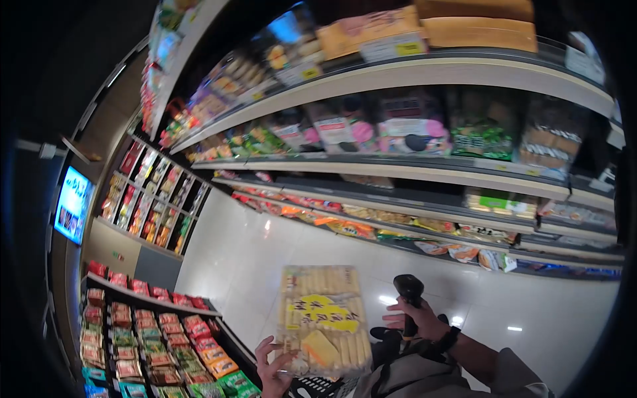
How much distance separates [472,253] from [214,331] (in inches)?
98.15

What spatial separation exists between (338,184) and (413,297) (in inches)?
24.31

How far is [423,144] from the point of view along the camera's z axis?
39.2cm

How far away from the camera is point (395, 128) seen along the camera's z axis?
0.394 metres

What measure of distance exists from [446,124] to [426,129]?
4.7 centimetres

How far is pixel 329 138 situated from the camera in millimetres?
517

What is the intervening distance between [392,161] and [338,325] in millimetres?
426

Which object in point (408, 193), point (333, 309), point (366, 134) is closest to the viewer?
point (333, 309)

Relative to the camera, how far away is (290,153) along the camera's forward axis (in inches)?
27.71

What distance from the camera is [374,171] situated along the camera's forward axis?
69.7 cm

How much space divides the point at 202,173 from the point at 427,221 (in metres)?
1.885

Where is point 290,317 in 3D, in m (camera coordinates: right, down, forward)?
(-0.070, 0.271, 0.400)

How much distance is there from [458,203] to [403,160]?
29.6cm

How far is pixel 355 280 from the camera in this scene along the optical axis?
19.02 inches

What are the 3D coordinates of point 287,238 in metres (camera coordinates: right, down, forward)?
(-0.364, 0.441, 2.145)

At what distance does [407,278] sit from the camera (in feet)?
1.433

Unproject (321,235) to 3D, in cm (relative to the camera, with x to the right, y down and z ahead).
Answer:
(0.2, 33.6, 179.1)

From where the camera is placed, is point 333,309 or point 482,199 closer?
point 333,309

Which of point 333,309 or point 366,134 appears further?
point 366,134

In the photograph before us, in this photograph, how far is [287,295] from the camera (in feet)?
1.440

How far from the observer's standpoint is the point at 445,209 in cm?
63.2

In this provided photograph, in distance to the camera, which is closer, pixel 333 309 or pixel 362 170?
pixel 333 309

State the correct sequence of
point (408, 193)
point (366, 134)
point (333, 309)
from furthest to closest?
point (408, 193) → point (366, 134) → point (333, 309)
